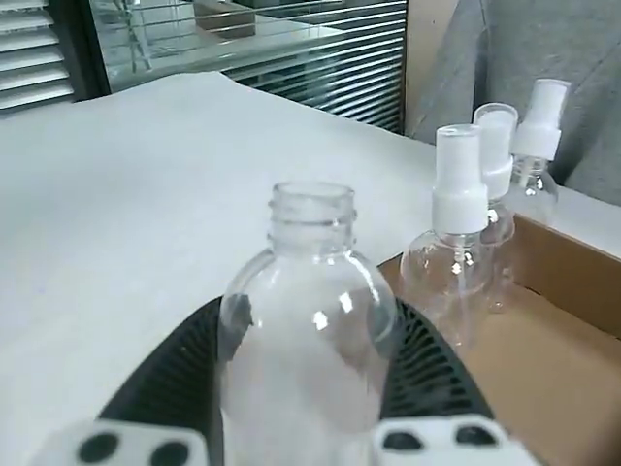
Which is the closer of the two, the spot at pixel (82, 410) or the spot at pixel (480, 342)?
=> the spot at pixel (82, 410)
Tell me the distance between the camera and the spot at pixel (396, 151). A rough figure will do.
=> 55 cm
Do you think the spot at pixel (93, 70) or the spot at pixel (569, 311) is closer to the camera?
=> the spot at pixel (569, 311)
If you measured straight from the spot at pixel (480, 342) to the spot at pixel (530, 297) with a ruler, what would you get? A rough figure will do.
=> 6 cm
